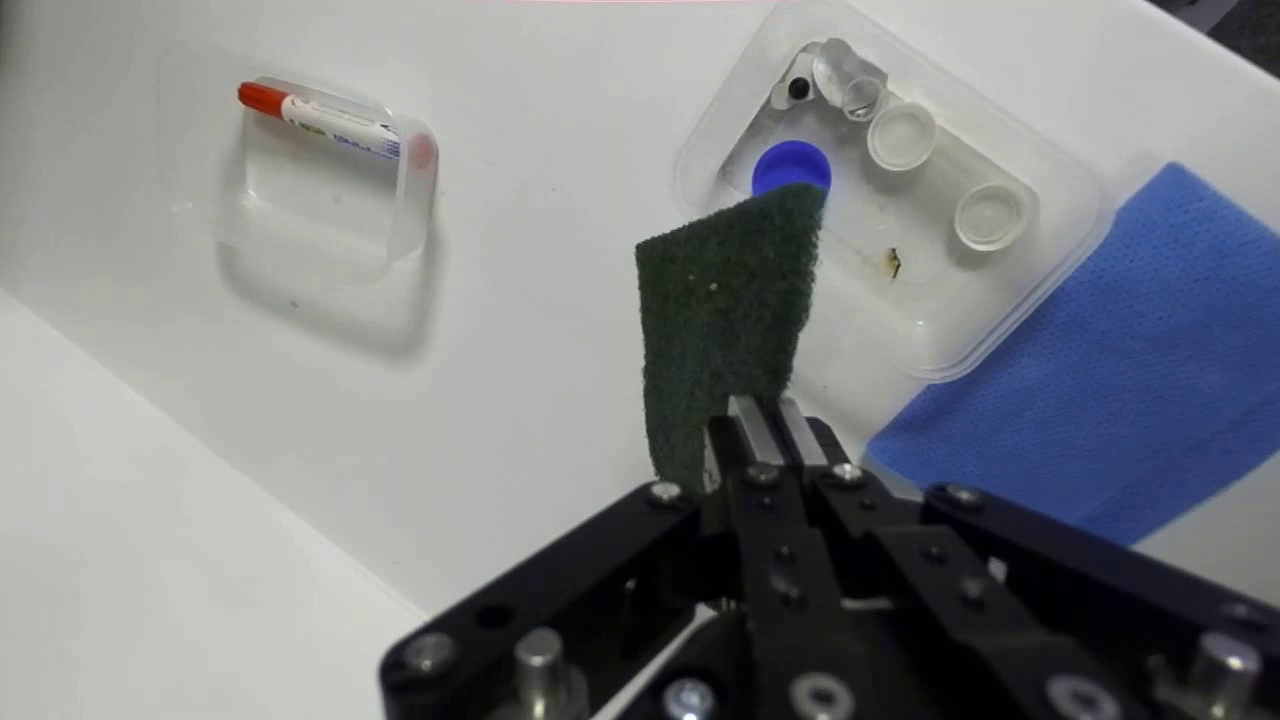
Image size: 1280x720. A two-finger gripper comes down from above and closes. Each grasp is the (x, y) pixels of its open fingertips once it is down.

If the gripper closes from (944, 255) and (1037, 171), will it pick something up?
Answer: Yes

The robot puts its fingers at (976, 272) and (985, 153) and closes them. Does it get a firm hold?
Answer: Yes

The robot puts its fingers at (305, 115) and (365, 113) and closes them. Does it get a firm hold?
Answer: No

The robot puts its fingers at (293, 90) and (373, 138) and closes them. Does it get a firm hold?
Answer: No

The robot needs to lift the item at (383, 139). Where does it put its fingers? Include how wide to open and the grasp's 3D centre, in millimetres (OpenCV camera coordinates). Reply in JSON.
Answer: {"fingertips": [[329, 150], [340, 77]], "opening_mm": 43, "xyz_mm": [-185, -149, 438]}

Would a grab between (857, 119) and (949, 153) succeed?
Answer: No

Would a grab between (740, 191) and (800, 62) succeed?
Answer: No

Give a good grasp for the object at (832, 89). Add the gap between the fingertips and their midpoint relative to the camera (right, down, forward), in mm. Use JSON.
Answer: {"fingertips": [[769, 84], [948, 139]], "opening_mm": 90, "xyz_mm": [103, -122, 355]}

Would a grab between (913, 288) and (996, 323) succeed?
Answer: No

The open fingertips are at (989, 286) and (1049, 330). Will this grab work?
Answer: Yes

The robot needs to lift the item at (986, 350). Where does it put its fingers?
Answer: [[987, 303], [1032, 335]]

